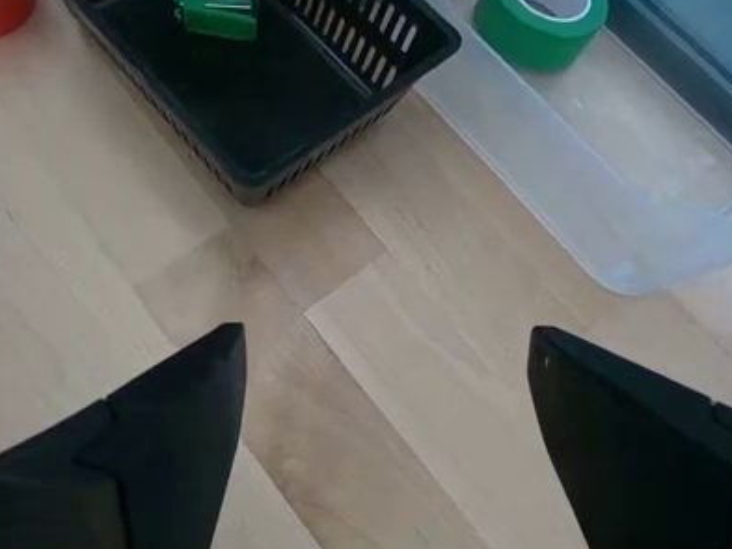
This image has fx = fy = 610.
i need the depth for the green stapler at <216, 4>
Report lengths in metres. 0.269 metres
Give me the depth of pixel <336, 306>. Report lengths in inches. 9.7 inches
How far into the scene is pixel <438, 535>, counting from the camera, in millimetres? 224 millimetres
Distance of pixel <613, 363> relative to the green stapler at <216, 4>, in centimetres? 24.9 centimetres
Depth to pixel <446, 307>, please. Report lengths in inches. 10.1 inches
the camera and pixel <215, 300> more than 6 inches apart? yes
